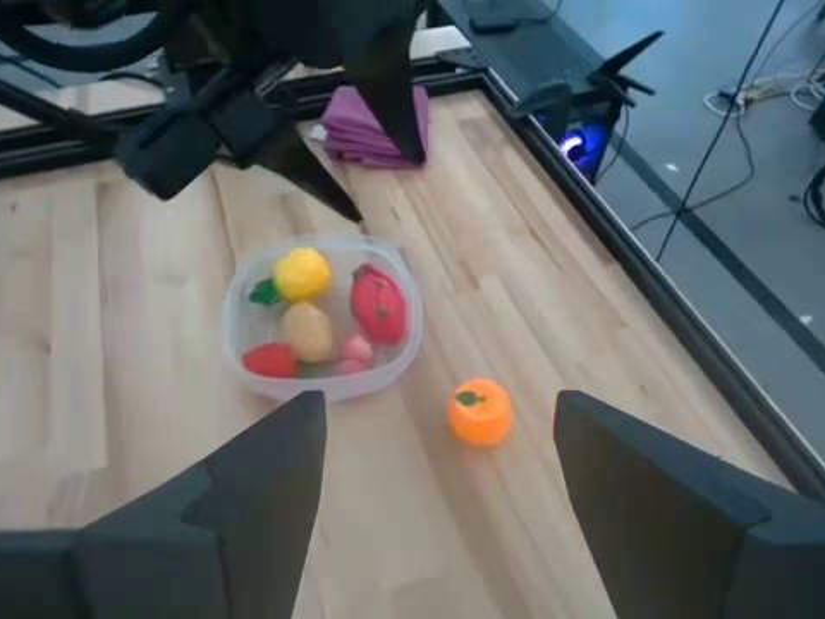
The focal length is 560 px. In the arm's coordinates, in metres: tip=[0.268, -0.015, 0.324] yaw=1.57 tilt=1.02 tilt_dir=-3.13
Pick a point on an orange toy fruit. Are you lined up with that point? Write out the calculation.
Orange toy fruit: at (482, 415)
Where the gripper would land if it went straight down: below the picture
Gap right in the picture ≈ 0.054 m
Gap up in the picture ≈ 0.154 m
Picture right, in the arm's axes = (cos(yaw), sin(yaw)) = (cos(1.57), sin(1.57)) = (0.001, 1.000)
Picture up, in the arm's axes = (-sin(yaw), cos(yaw)) = (-1.000, 0.001)
Move = gap right × picture right + gap up × picture up = 0.054 × (0.001, 1.000) + 0.154 × (-1.000, 0.001) = (-0.154, 0.054) m
Goal = tip + move = (0.268, -0.015) + (-0.154, 0.054) = (0.114, 0.039) m
Distance to move = √((-0.154)² + 0.054²) = 0.163 m
Lined up (within 0.02 m)? 0.163 ≥ 0.02, so no
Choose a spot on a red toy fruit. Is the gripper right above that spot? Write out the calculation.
Red toy fruit: at (378, 310)
Where the gripper would land if it went straight down: below the picture
Gap right in the picture ≈ -0.030 m
Gap up in the picture ≈ 0.259 m
Picture right, in the arm's axes = (cos(yaw), sin(yaw)) = (cos(1.57), sin(1.57)) = (0.001, 1.000)
Picture up, in the arm's axes = (-sin(yaw), cos(yaw)) = (-1.000, 0.001)
Move = gap right × picture right + gap up × picture up = -0.030 × (0.001, 1.000) + 0.259 × (-1.000, 0.001) = (-0.259, -0.030) m
Goal = tip + move = (0.268, -0.015) + (-0.259, -0.030) = (0.009, -0.045) m
Distance to move = √((-0.259)² + (-0.030)²) = 0.261 m
Lined up (within 0.02 m)? 0.261 ≥ 0.02, so no
